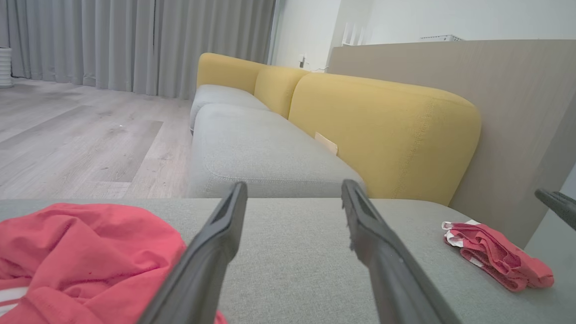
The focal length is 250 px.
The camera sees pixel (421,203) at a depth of 26.3 inches.
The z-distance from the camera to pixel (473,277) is 14.5 inches.
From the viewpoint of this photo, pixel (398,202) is 24.9 inches away.
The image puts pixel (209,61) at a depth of 104.9 inches.
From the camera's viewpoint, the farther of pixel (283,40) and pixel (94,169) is pixel (283,40).
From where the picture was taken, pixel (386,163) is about 32.3 inches away.
